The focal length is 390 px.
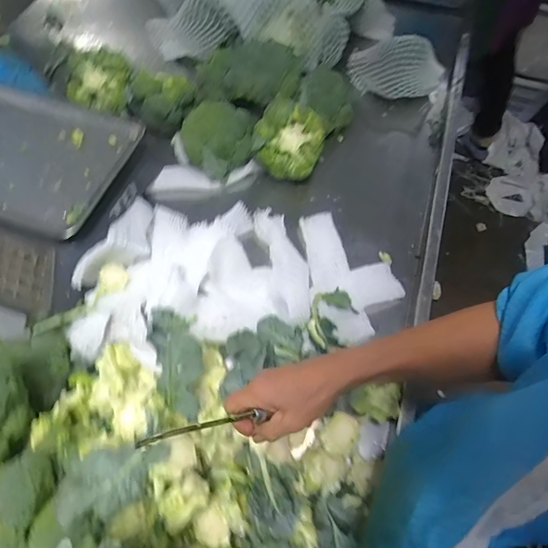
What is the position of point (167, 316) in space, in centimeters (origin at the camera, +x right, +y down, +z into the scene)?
(-14.4, 5.7, 51.8)

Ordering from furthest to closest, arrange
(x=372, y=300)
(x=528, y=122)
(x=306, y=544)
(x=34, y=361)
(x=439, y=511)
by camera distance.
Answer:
(x=528, y=122)
(x=372, y=300)
(x=34, y=361)
(x=306, y=544)
(x=439, y=511)

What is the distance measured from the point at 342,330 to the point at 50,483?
41.4 cm

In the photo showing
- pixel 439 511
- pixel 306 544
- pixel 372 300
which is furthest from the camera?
pixel 372 300

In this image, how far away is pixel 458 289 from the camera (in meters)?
1.515

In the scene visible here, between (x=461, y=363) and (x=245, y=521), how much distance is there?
0.941 feet

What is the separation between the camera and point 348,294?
0.620 m

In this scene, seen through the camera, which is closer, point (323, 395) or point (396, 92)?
point (323, 395)

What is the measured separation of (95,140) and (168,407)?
43.6 cm

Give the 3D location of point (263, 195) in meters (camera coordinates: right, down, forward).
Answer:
(-0.021, -0.153, 0.748)

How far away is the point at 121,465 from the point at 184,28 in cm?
81.1

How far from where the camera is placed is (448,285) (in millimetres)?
1515

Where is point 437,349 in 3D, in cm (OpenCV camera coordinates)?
(15.6, 7.2, 36.8)

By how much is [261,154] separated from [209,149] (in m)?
0.090

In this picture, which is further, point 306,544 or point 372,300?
point 372,300

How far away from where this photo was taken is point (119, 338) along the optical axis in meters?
0.563

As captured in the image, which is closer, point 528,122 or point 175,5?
point 175,5

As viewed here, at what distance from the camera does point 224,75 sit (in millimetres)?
690

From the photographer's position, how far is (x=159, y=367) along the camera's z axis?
0.460 meters

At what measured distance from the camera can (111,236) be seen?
0.543 meters

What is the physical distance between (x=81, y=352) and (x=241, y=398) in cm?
32.1

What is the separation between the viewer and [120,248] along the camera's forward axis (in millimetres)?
550

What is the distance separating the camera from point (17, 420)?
416 millimetres
